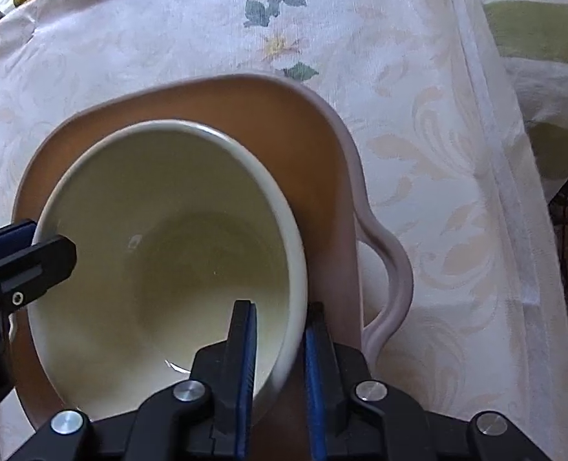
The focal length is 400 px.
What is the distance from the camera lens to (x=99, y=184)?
140 mm

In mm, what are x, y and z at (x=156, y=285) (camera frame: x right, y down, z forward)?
(-53, 23, 159)

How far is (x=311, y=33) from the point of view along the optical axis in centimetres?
18.9

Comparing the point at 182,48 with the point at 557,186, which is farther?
the point at 557,186

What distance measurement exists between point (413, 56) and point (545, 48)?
260mm

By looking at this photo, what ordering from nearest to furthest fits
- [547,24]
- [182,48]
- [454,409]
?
[454,409] → [182,48] → [547,24]

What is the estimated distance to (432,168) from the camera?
16.3 cm

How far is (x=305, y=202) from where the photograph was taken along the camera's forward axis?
117 mm

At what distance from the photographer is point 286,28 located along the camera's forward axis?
0.633 ft

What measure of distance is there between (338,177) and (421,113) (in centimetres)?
8.3

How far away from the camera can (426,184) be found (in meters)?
0.162

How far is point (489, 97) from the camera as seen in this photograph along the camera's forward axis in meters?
0.117

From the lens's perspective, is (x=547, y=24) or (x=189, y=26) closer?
(x=189, y=26)

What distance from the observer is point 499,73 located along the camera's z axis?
108 mm

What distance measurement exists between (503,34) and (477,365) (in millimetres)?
340

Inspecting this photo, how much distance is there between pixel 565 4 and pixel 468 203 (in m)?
0.345

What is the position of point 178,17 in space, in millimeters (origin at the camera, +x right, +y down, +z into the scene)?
(-64, -131, 213)

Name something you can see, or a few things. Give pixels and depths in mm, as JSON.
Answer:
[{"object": "large cream bowl", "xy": [172, 252], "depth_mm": 157}, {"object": "handle", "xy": [402, 281], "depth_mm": 101}]
